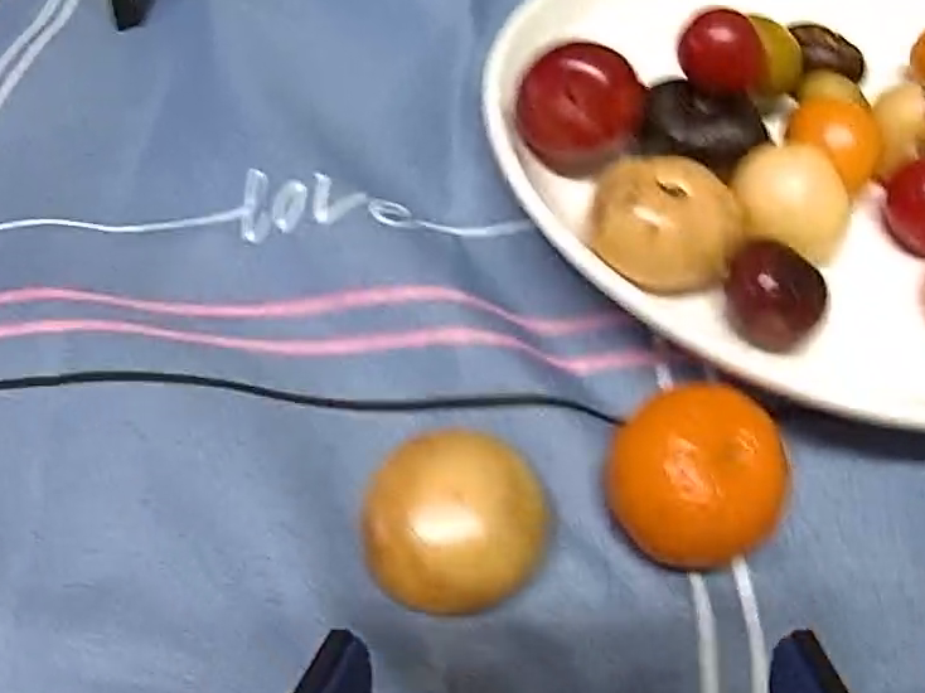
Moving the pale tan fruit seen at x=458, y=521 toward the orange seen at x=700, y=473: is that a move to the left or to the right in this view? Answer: right
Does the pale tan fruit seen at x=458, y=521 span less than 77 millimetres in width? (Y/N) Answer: Y
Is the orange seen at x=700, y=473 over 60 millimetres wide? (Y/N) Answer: N
